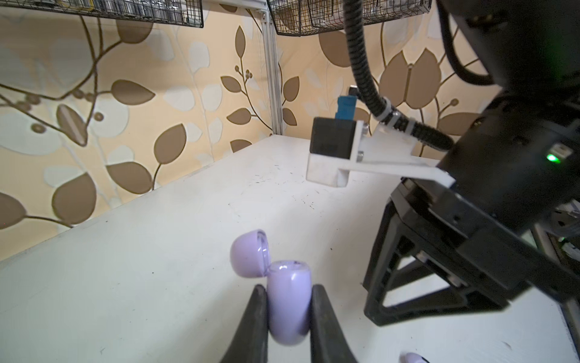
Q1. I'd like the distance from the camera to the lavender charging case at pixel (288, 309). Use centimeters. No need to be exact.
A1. 8 centimeters

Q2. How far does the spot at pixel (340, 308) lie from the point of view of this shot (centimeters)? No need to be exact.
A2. 24 centimeters

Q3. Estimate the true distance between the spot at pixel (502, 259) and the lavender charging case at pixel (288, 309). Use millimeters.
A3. 99 millimeters

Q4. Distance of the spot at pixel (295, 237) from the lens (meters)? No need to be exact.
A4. 0.34 meters

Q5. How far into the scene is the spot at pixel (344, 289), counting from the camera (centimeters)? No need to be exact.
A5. 25 centimeters

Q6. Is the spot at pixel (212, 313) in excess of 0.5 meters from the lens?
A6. no

